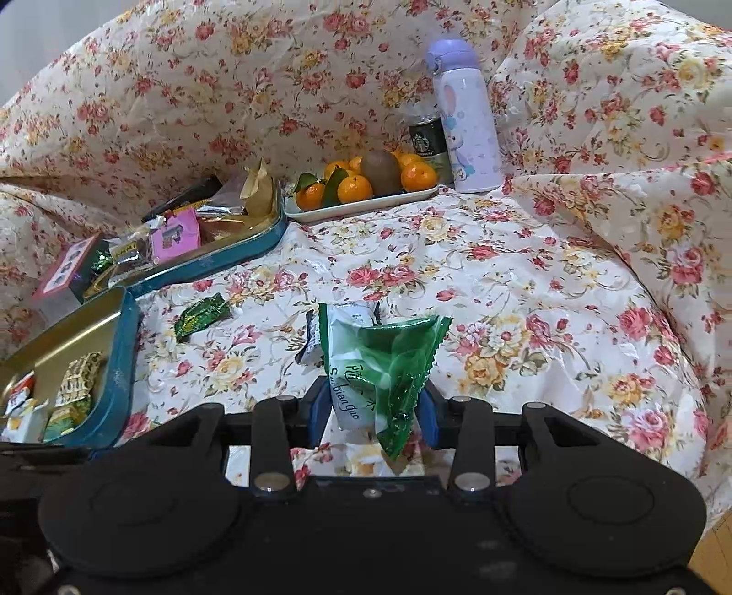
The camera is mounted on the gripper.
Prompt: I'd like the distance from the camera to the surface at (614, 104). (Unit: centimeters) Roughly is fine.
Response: 20 centimeters

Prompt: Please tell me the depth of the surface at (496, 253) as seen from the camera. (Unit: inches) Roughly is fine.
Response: 11 inches

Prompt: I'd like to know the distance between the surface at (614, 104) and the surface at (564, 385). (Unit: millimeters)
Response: 230 millimeters

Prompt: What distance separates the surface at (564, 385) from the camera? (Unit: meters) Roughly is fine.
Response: 0.17 meters

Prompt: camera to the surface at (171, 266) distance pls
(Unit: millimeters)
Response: 333 millimeters

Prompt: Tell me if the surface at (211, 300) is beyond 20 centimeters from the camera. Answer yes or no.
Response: yes

